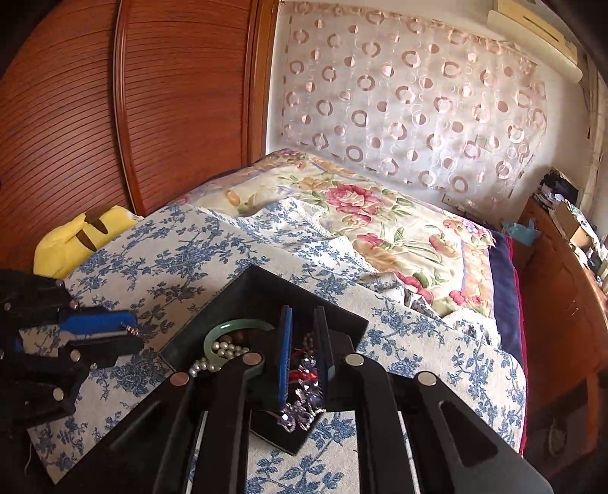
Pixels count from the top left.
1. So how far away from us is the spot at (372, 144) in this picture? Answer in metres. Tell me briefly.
The range from the camera to the spot at (372, 144) is 1.74 m.
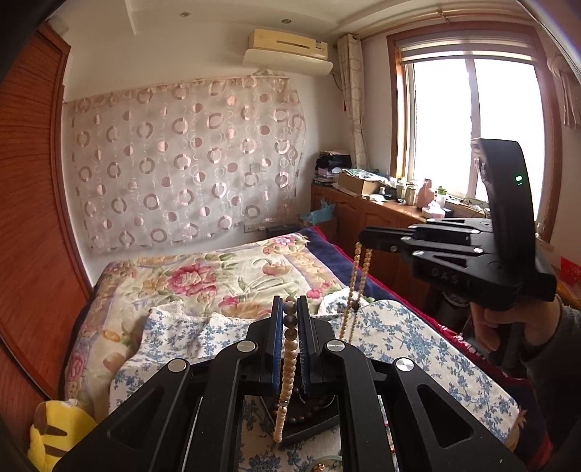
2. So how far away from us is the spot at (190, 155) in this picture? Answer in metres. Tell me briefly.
The range from the camera to the spot at (190, 155) is 1.69 m.
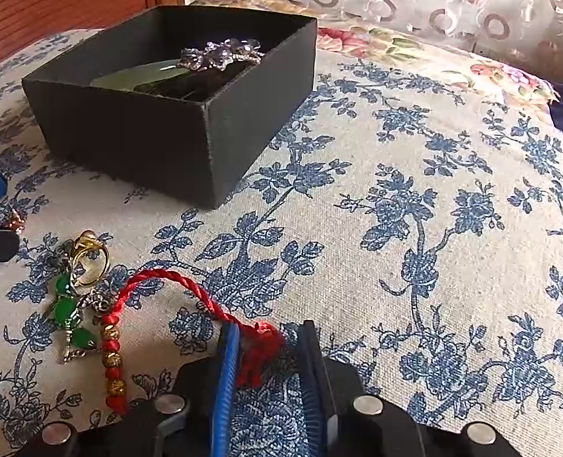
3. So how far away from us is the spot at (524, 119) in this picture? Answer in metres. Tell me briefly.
The range from the camera to the spot at (524, 119) is 0.25 m.
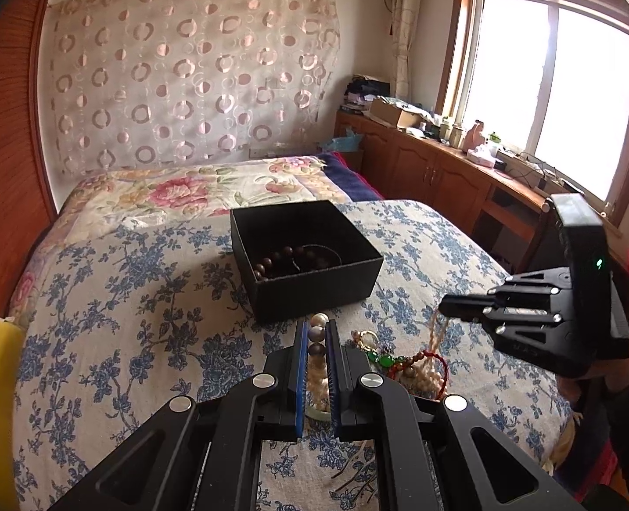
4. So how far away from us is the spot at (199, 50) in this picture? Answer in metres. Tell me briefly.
The range from the camera to the spot at (199, 50) is 1.37 m.
